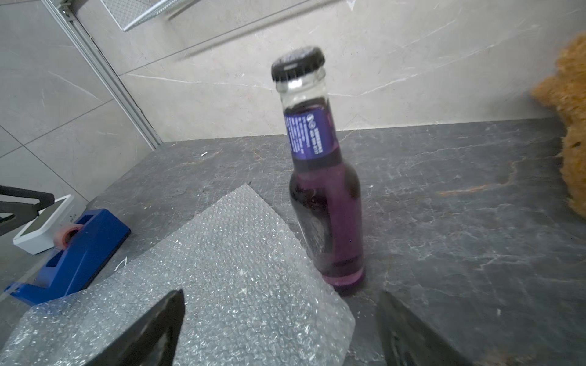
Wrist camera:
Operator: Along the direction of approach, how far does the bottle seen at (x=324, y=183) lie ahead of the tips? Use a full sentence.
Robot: Depth-wise, along the approach, the bottle seen at (x=324, y=183) lies in front of the fingers by 5.8 cm.
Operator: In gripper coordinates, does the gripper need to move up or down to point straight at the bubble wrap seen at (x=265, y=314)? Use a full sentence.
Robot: For pointing at the bubble wrap seen at (x=265, y=314), the required vertical shift in the gripper's own frame is down.
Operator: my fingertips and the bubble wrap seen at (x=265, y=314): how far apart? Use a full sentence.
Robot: The gap from the gripper tips to the bubble wrap seen at (x=265, y=314) is around 15.6 cm.
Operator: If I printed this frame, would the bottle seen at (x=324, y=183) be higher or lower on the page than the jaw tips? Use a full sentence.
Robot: In the frame, the bottle seen at (x=324, y=183) appears higher than the jaw tips.
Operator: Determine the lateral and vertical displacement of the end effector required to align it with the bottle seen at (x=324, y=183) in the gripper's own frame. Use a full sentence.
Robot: In the end effector's frame, pointing the fingers straight at the bottle seen at (x=324, y=183) calls for a shift of 2.6 cm to the right and 2.7 cm up.
